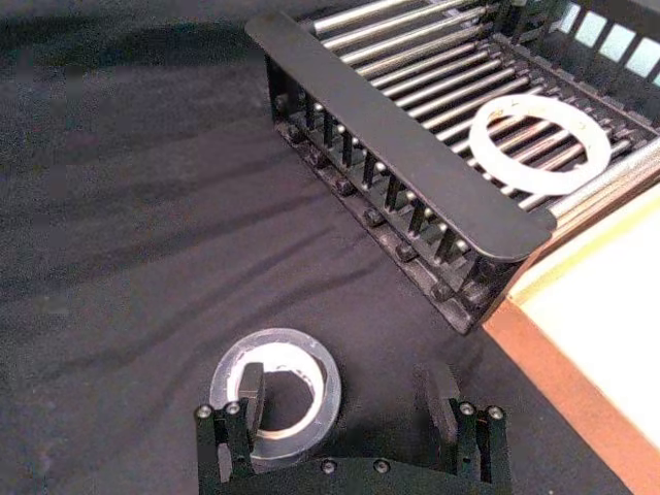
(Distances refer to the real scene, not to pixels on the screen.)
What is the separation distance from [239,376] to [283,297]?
0.201 feet

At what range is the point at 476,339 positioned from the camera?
226 millimetres

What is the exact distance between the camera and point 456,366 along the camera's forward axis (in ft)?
0.71

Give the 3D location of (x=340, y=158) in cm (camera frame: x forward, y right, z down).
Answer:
(27.8, 0.6, -6.5)

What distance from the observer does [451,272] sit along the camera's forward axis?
22.5 centimetres

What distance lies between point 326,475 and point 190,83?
1.165 feet

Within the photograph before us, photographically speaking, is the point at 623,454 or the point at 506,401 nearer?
the point at 623,454

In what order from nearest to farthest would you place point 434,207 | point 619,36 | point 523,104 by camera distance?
1. point 434,207
2. point 523,104
3. point 619,36

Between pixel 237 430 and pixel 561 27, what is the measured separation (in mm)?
420

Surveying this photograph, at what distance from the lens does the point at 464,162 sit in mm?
179

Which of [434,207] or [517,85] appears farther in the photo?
[517,85]

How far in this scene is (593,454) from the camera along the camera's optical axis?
0.631 feet

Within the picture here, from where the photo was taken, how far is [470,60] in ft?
1.20

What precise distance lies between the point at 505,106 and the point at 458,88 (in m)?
0.06

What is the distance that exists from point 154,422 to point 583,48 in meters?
0.44

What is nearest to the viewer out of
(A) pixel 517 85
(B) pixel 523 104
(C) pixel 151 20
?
(B) pixel 523 104

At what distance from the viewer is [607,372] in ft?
0.70

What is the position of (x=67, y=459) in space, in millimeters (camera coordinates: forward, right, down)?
(190, -125, 97)

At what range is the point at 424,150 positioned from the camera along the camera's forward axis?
18.4 cm

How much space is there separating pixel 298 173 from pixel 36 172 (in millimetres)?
195

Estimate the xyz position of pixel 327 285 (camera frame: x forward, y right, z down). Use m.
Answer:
(0.245, -0.003, 0.019)

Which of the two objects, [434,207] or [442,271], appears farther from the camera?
[442,271]

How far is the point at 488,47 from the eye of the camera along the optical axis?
374 millimetres
